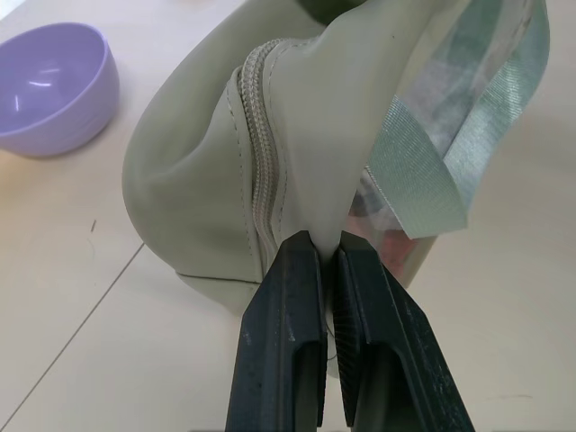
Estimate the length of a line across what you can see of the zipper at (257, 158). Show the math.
Real size ~ 5.3 cm
Edges: (256, 229), (260, 46)
Apparent size = sqrt((260 - 256)**2 + (229 - 46)**2) = 183 px
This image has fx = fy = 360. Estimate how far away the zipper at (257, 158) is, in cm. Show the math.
Distance from the camera = focal length * real size / apparent size = 360 * 5.3 / 183 = 10.4 cm
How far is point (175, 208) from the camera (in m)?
0.121
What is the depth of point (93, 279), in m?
0.261
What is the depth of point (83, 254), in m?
0.273
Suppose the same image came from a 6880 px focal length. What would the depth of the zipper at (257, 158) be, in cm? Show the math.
Distance from the camera = focal length * real size / apparent size = 6880 * 5.3 / 183 = 199.3 cm
